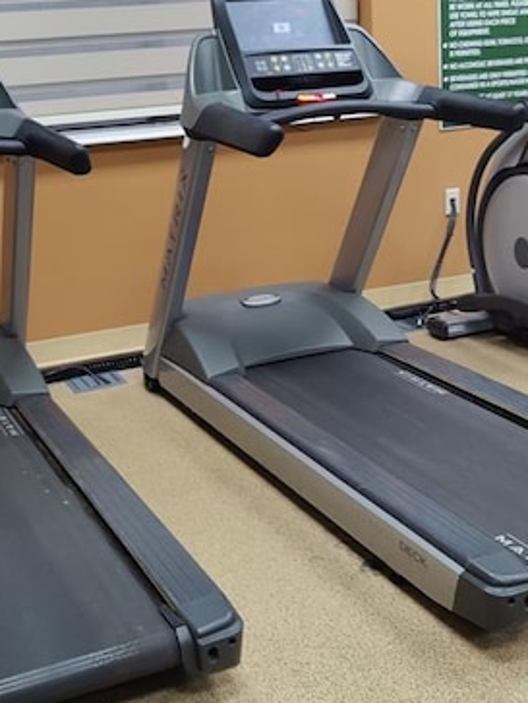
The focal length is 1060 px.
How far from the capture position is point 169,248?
12.7 ft

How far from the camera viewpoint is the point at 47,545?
2.63m

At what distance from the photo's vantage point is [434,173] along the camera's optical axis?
16.0ft

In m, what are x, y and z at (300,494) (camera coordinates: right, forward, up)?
(0.11, 3.12, -0.41)

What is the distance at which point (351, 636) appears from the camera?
2.54 m

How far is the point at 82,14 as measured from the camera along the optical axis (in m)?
4.17

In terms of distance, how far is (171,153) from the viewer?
4364 millimetres

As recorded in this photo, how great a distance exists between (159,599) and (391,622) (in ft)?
1.86

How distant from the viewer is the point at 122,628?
2.30 m

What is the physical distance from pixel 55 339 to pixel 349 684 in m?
2.39

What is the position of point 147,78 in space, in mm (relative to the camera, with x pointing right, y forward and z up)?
(-485, 4338, 1142)

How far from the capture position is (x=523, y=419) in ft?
10.8

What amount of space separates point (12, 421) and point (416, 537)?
54.1 inches

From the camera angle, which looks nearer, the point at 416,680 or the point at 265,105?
the point at 416,680

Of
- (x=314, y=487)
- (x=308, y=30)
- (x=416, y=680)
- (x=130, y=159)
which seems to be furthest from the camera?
(x=130, y=159)

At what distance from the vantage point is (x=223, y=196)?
14.8 ft

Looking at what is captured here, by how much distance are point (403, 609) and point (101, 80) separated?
258 cm

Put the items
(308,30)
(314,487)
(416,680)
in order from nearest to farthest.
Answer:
1. (416,680)
2. (314,487)
3. (308,30)

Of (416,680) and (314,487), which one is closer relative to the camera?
(416,680)

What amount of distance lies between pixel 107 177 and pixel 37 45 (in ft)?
1.94

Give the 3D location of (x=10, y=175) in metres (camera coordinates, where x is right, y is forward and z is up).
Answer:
(-0.85, 3.52, 0.59)

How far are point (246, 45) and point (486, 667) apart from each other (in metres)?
2.08

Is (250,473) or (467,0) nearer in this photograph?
(250,473)
